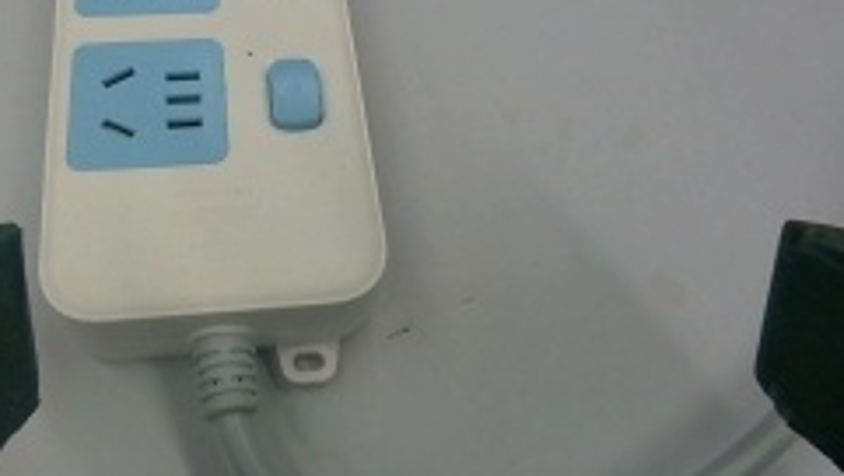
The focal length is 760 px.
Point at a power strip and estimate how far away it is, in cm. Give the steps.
Position in the image: (211, 229)
Opposite edges: (54, 69), (359, 87)
Apparent size = √((359 - 54)² + (87 - 69)²) = 306 px
True size ≈ 6.9 cm
Depth = focal length × true size / apparent size = 760 × 6.9 / 306 = 17.1 cm
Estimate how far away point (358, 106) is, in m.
0.173
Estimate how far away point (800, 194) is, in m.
0.205
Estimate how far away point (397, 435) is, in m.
0.168
